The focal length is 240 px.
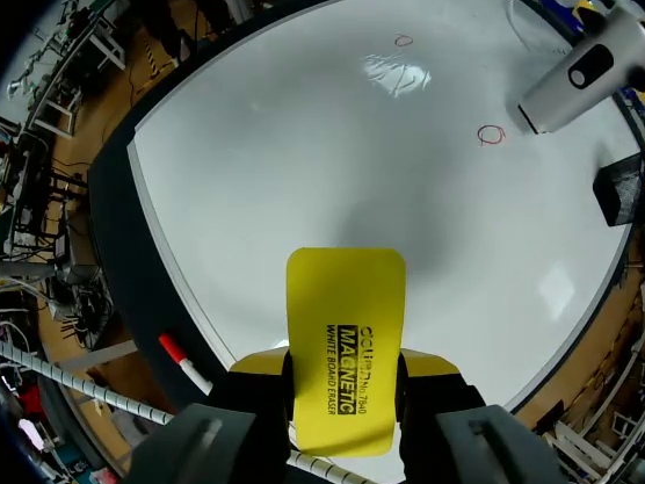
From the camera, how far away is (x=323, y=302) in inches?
3.62

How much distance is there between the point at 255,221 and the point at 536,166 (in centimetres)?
30.7

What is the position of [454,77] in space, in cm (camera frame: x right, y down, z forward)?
(14.7, -19.4, 20.6)

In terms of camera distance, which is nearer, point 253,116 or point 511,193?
point 511,193

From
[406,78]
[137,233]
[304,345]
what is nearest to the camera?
[304,345]

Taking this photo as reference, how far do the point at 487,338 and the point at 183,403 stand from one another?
1.153 feet

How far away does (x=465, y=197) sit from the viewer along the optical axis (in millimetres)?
195

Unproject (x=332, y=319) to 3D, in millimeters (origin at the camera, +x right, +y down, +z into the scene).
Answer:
(3, 30, 91)

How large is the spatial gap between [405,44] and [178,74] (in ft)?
1.069

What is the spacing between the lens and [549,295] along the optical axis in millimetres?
173

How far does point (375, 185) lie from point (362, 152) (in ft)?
0.110

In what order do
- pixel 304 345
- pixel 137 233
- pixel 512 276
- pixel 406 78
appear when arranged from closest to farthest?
1. pixel 304 345
2. pixel 512 276
3. pixel 406 78
4. pixel 137 233

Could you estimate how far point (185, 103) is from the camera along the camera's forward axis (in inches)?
9.69

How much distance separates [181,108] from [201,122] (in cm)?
5.5

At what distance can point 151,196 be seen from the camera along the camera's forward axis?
238 millimetres

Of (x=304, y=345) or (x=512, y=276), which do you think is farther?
(x=512, y=276)

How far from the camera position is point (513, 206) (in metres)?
0.187

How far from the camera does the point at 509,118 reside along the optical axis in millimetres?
194

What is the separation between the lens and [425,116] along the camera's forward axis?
0.676 feet

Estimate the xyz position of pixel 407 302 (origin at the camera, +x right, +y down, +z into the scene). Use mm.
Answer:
(72, 51, 194)

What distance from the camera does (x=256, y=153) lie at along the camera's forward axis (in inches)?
8.78

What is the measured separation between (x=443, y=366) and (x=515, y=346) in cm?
18.6
